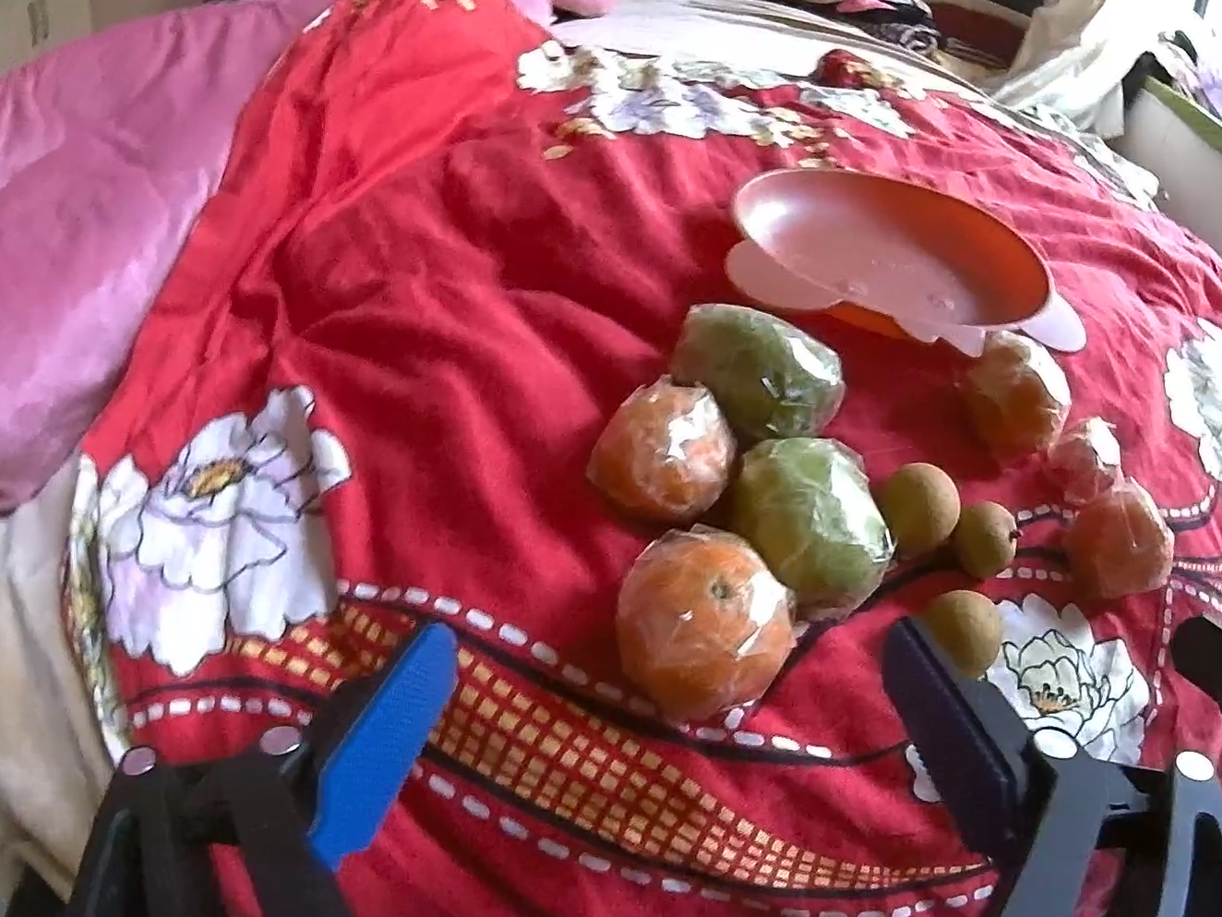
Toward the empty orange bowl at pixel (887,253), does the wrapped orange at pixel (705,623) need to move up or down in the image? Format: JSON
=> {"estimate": "up"}
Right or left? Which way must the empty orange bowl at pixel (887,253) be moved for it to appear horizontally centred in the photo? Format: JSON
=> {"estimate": "left"}
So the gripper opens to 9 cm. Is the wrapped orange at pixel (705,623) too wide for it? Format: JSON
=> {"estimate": false}
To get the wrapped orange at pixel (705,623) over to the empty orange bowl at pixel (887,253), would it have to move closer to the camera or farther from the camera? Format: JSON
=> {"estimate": "farther"}
